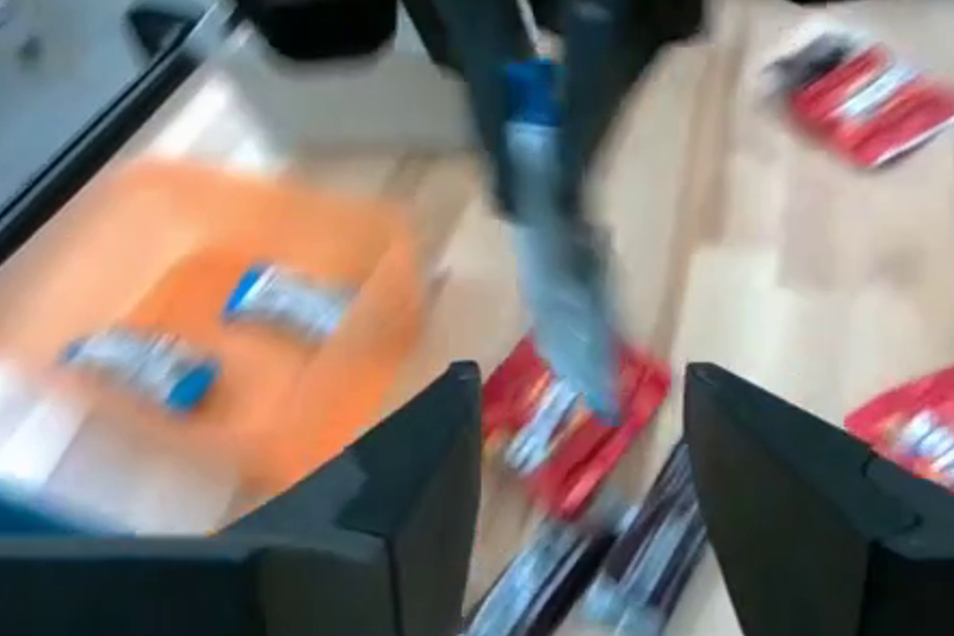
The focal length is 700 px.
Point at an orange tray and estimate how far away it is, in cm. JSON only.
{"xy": [139, 259], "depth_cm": 39.2}
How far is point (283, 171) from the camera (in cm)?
45.2
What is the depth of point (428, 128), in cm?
42.9
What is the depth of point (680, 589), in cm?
25.3
